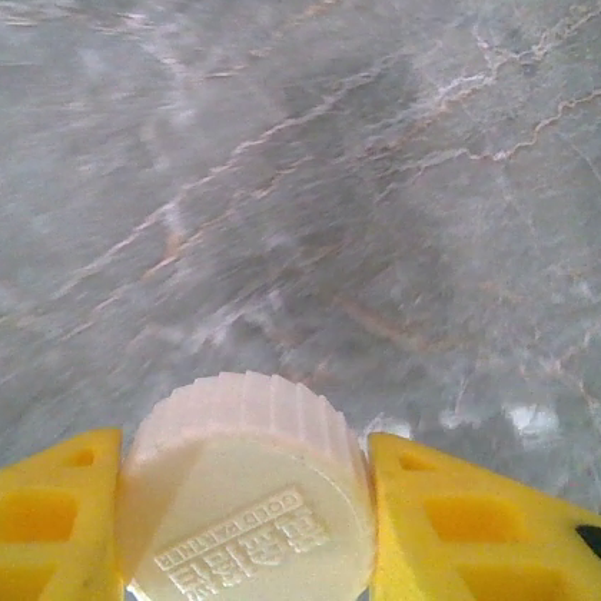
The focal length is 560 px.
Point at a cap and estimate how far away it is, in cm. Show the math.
Location: (243, 487)
Edge pixels: (120, 486), (368, 486)
Span in pixels = 368 - 120 = 248 px
Actual span: about 3.3 cm
Distance = focal length * actual span / span in pixels = 560 * 3.3 / 248 = 7.5 cm
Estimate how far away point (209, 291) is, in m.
0.14
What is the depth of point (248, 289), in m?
0.14
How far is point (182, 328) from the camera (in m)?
0.14
